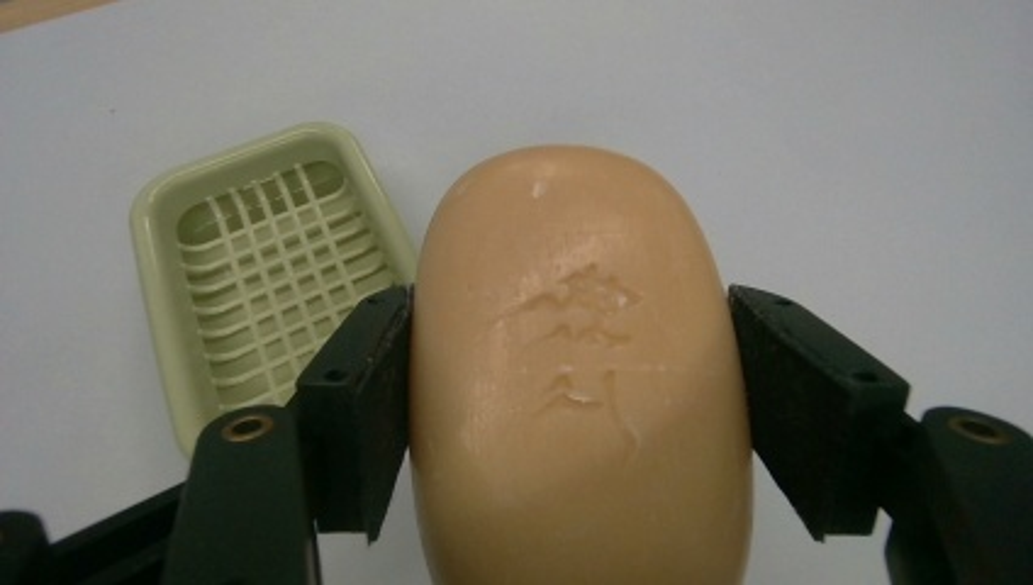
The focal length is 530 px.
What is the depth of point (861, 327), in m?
0.199
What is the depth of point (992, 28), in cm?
28.1
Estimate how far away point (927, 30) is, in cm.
28.0
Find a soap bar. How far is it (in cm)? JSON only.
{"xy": [578, 430], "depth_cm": 7.3}
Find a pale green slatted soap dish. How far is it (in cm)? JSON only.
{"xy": [271, 237], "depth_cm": 19.9}
